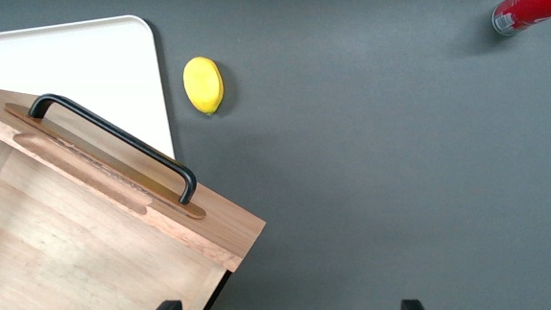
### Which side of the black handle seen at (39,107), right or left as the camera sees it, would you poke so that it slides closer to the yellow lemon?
left

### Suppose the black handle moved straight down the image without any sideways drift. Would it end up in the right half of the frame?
no

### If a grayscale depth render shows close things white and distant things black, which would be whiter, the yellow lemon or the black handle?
the black handle

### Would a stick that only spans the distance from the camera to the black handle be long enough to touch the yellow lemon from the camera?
no

